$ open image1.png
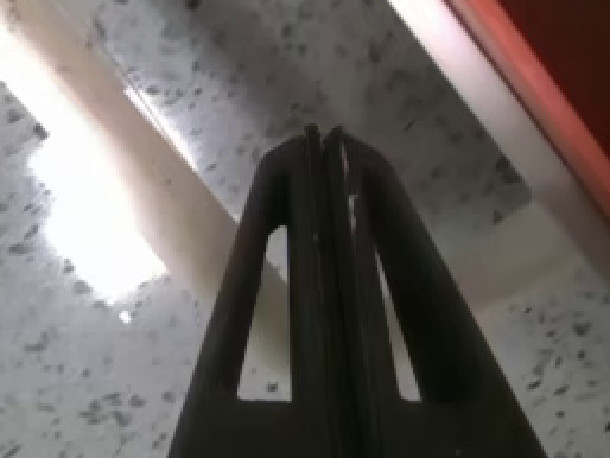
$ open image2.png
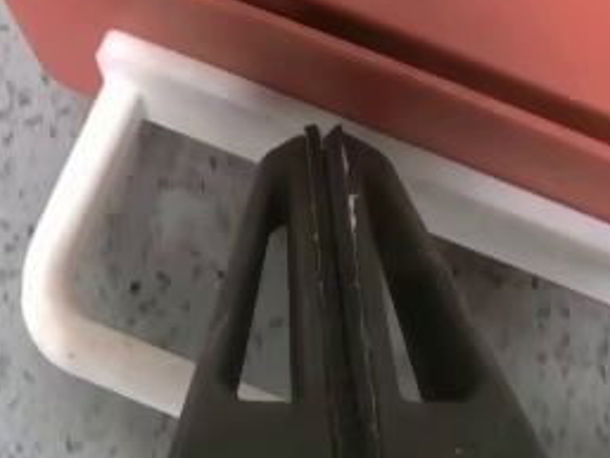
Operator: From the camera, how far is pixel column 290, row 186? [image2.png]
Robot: approximately 5 inches
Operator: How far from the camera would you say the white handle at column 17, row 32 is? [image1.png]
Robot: approximately 4 inches
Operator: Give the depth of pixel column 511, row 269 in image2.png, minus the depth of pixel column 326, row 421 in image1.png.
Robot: 4 inches
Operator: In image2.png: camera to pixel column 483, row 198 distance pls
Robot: approximately 5 inches
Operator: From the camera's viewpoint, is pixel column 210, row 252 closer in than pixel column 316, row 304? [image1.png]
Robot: no
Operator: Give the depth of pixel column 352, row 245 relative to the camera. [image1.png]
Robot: approximately 4 inches
